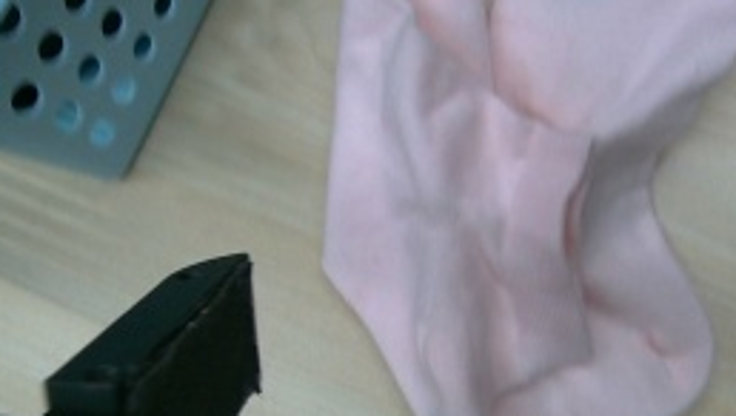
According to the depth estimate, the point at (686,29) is sixteen centimetres from the camera.
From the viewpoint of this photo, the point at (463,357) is eighteen centimetres away.
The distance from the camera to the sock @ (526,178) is nineteen centimetres.
